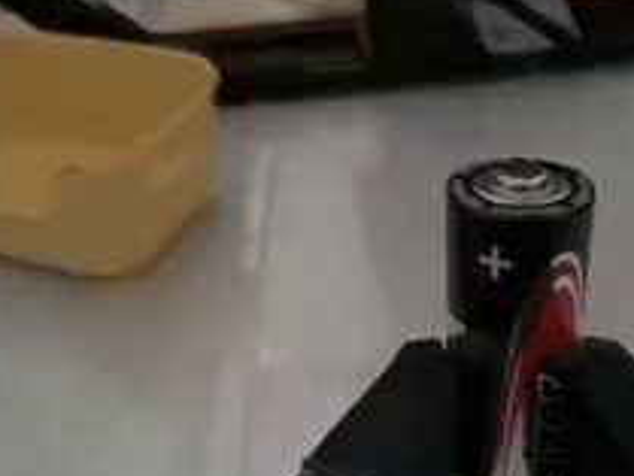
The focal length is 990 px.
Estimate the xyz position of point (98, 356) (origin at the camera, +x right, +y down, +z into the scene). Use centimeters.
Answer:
(-8.3, 4.6, 39.0)

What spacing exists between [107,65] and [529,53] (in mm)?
217

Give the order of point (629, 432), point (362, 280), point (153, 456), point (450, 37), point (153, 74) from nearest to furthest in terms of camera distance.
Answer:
point (629, 432) < point (153, 456) < point (362, 280) < point (153, 74) < point (450, 37)

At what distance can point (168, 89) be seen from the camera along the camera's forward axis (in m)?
0.459

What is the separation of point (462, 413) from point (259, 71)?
0.458 m

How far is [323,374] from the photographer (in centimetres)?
36.3

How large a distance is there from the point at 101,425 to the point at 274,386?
6.2 cm

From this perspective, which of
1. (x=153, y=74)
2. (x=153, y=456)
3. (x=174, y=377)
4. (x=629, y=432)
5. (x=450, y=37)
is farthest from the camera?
(x=450, y=37)

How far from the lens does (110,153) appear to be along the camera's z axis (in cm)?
49.3

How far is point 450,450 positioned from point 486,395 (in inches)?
0.74

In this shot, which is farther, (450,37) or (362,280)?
(450,37)

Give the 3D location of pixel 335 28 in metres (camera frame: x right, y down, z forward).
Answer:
(0.012, -0.122, 0.576)

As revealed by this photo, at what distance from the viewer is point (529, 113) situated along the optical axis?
495 millimetres

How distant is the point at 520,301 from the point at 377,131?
40.9cm

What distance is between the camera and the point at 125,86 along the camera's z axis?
0.474 metres

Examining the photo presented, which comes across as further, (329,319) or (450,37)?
(450,37)

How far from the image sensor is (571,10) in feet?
1.784

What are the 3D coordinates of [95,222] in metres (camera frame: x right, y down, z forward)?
(-0.089, -0.006, 0.410)

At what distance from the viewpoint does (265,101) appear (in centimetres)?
54.3

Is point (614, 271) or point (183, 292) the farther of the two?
point (183, 292)

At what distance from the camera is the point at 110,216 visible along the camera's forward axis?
1.358ft

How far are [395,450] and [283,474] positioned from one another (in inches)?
10.11

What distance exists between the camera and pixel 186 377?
1.224ft
